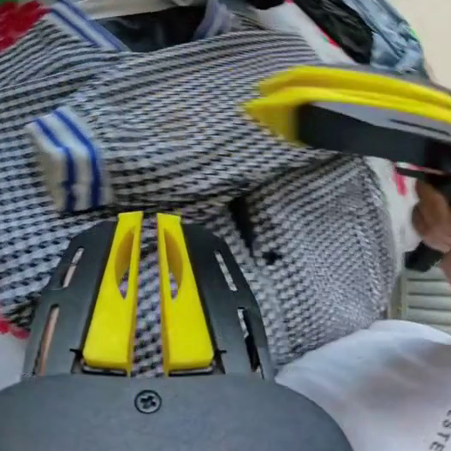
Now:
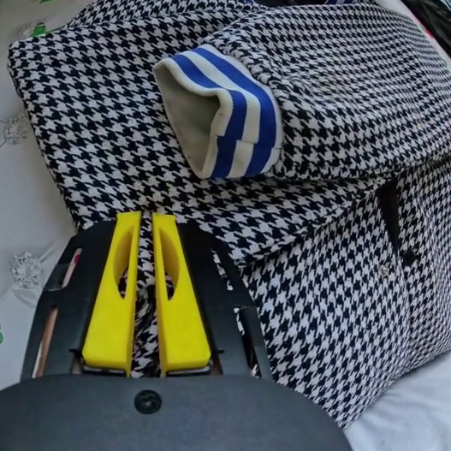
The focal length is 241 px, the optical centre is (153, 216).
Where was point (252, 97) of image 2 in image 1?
[83, 151]
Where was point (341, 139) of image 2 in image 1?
[162, 173]
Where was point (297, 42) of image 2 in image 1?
[146, 88]
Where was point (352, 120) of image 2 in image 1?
[173, 156]
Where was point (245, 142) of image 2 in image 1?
[80, 184]
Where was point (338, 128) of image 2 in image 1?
[156, 165]
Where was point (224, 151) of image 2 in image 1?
[70, 191]
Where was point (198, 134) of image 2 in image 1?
[56, 178]
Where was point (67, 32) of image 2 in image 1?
out of view
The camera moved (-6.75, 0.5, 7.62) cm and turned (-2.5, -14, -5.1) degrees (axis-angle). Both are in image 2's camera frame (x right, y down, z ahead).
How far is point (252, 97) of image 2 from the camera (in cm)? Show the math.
In image 1: (83, 151)
Lens distortion: too large to triangulate
Estimated depth ≈ 13.1 cm
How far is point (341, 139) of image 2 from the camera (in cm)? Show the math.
In image 1: (162, 173)
Lens distortion: too large to triangulate
Estimated depth ≈ 13.8 cm
